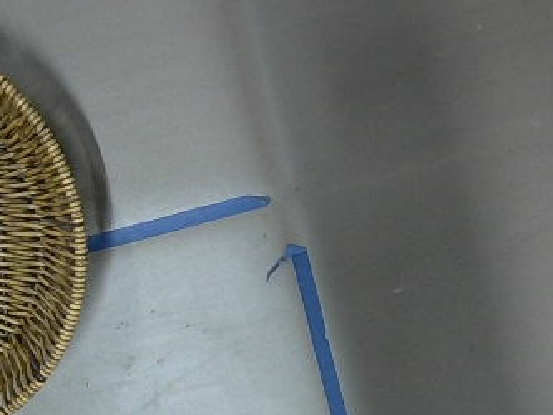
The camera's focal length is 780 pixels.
**Give the depth of pixel (x=298, y=292) relative to the camera. Give it in millimetres. No need to be exact. Number only.**
470

**Give the depth of pixel (x=474, y=331) relative to the camera. Give it in millimetres. No need to be exact. Number only.**
473

**Let me know the depth of pixel (x=449, y=183). Give it in millimetres. No need to be exact. Number only.**
460

**I'd like to know the distance between pixel (x=474, y=331) and pixel (x=356, y=150). Give it in millimetres. No need to be exact. Number only.**
131

